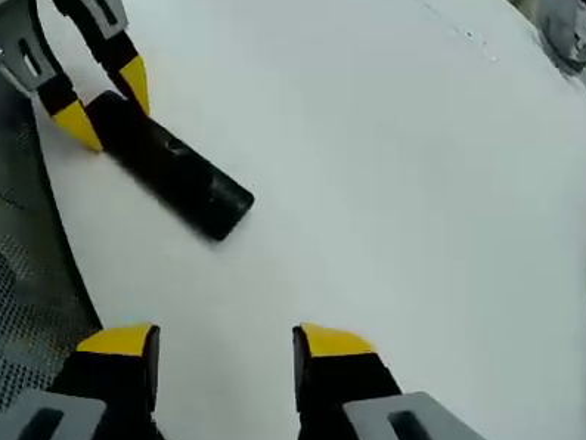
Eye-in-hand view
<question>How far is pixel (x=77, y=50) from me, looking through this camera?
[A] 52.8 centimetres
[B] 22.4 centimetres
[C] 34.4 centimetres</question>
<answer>[B] 22.4 centimetres</answer>
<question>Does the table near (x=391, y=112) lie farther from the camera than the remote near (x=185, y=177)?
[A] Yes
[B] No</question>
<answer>[A] Yes</answer>
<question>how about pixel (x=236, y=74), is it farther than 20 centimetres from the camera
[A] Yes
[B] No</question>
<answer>[A] Yes</answer>
